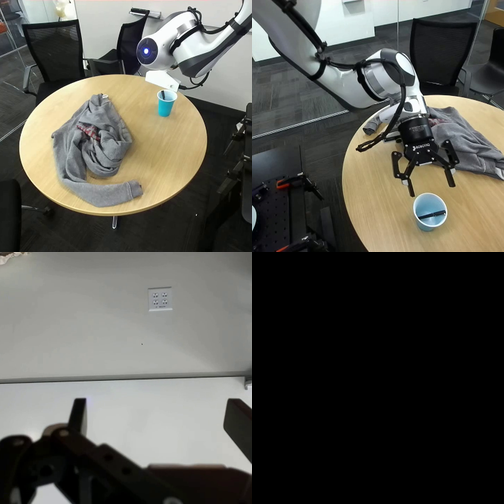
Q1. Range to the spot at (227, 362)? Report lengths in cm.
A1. 125 cm

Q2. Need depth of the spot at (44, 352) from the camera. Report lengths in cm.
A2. 130 cm

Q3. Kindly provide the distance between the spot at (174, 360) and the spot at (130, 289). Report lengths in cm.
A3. 43 cm

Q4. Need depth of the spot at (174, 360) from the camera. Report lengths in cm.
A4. 126 cm

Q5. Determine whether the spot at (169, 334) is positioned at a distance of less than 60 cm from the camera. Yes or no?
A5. no

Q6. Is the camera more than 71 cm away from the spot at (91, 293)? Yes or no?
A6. yes

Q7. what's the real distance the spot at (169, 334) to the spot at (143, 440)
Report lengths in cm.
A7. 52 cm

